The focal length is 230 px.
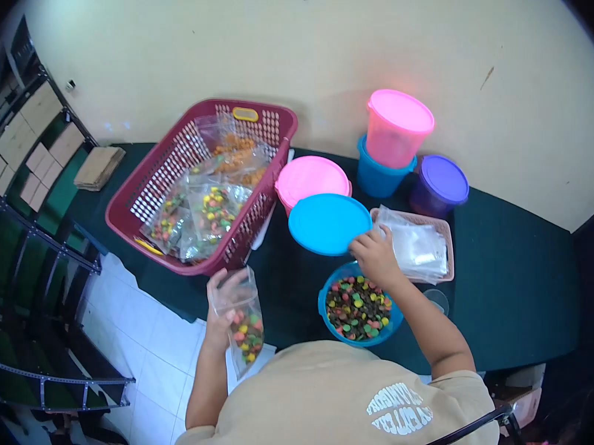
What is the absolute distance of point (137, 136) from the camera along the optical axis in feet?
3.797

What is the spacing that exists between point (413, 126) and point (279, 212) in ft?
1.806

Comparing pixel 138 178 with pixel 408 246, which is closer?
pixel 138 178

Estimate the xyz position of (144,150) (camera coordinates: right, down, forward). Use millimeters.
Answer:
(-1020, -487, 1221)

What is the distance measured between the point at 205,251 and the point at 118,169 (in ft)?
4.007

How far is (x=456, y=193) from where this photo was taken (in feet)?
2.138

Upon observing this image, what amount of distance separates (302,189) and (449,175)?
21.73 inches

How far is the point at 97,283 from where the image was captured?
155.7cm

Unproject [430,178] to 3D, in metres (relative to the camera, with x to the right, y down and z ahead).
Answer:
(0.457, -0.151, 0.675)

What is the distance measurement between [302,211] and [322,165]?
184 millimetres

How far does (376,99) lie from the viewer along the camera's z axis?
563 millimetres

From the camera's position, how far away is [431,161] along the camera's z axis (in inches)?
28.19

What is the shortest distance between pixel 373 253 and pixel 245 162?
1.721 ft

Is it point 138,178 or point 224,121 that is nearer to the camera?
point 138,178

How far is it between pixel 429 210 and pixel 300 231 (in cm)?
55.2

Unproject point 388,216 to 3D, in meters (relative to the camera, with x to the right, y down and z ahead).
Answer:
(0.313, -0.022, 0.734)

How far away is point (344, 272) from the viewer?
0.636 meters

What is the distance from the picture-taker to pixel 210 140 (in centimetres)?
82.6

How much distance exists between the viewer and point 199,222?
555mm

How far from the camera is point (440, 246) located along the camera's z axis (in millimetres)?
702
